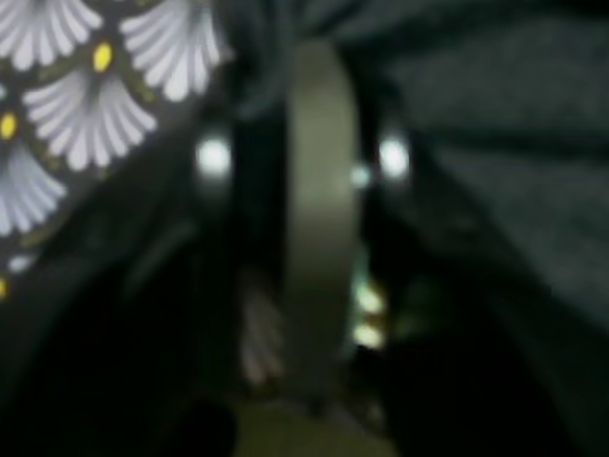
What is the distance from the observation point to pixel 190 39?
0.565 feet

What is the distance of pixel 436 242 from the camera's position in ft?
0.278

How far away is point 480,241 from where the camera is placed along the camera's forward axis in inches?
3.36

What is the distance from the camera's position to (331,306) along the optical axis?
0.100 metres

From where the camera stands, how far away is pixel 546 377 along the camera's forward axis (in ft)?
0.224

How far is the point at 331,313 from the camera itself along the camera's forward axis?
0.100 m

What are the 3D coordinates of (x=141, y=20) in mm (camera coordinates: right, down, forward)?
(-36, -46, 174)

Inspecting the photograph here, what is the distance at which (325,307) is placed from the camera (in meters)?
0.100

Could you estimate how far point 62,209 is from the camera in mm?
186

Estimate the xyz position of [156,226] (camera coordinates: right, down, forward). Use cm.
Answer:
(-1.6, 0.0, 8.6)

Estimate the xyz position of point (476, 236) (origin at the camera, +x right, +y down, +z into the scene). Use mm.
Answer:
(18, 1, 86)

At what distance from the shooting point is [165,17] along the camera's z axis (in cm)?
17.3
